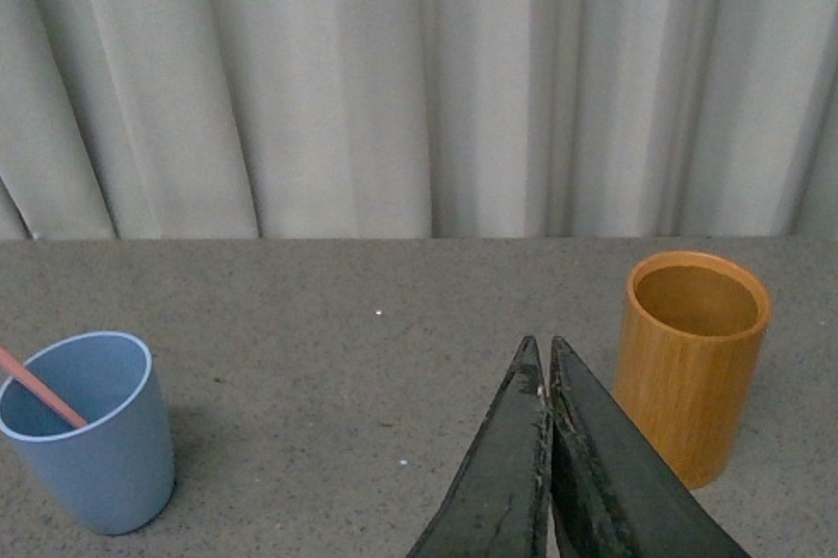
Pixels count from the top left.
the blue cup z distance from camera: 360 mm
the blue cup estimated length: 117 mm
